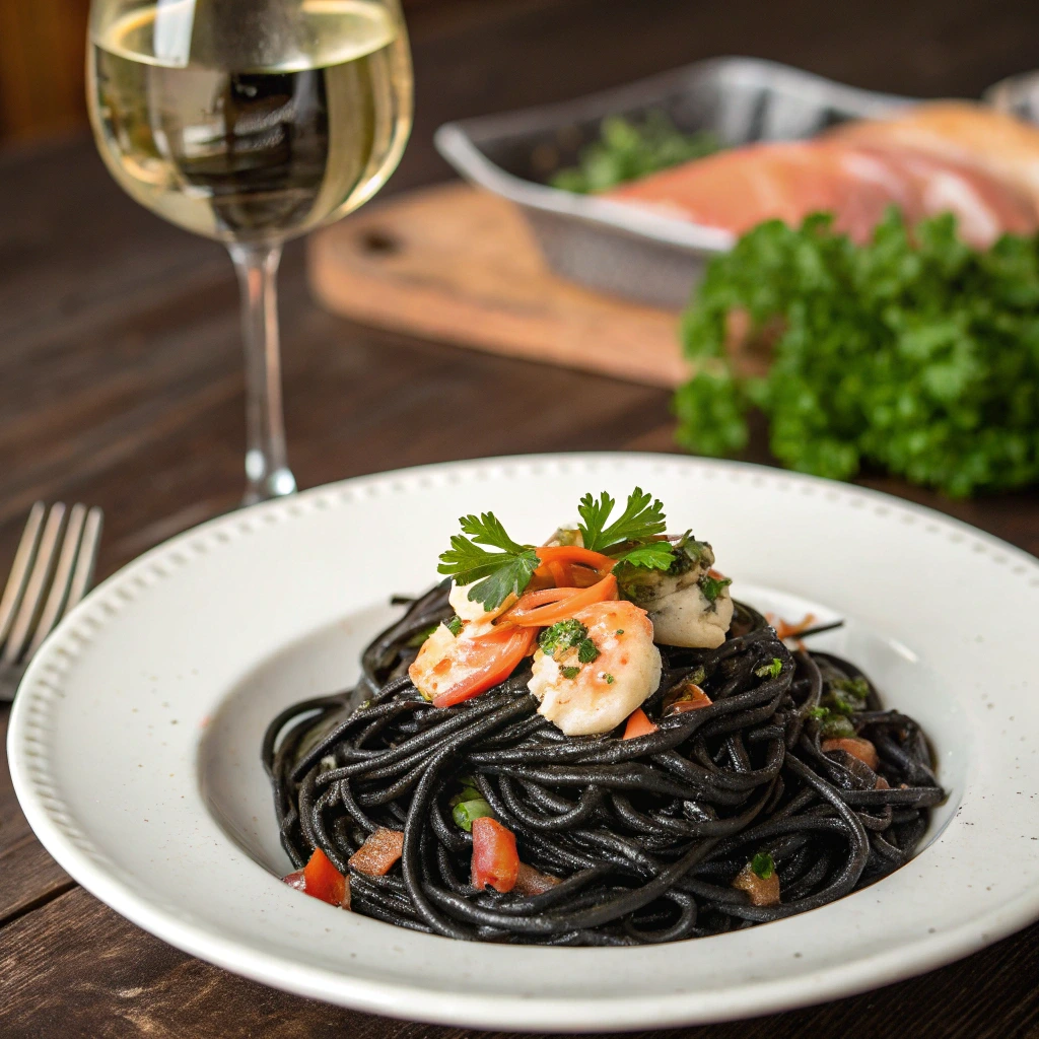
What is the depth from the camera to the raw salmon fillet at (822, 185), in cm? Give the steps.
Opposite edges: (610, 193), (1033, 212)
Real span across the line of sight ≈ 14.3 cm
Span in pixels = sqrt((1033 - 610)^2 + (212 - 193)^2) = 423 px
Focal length ≈ 3010 px
Distance from the camera = focal length * real span / span in pixels = 3010 * 14.3 / 423 = 101.8 cm
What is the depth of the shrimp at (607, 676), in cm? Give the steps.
Opposite edges: (595, 603), (594, 732)
Real span across the line of sight ≈ 2.9 cm
Span in pixels = sqrt((595 - 594)^2 + (732 - 603)^2) = 129 px
Distance from the camera = focal length * real span / span in pixels = 3010 * 2.9 / 129 = 67.7 cm
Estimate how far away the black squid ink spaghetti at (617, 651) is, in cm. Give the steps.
Opposite edges: (260, 745), (930, 745)
Real span across the line of sight ≈ 15.6 cm
Span in pixels = 930 - 260 = 670 px
Distance from the camera = focal length * real span / span in pixels = 3010 * 15.6 / 670 = 70.1 cm
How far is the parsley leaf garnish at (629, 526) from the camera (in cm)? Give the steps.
Opposite edges: (577, 528), (665, 528)
Real span across the line of sight ≈ 2.1 cm
Span in pixels = 665 - 577 = 88 px
Distance from the camera = focal length * real span / span in pixels = 3010 * 2.1 / 88 = 71.8 cm
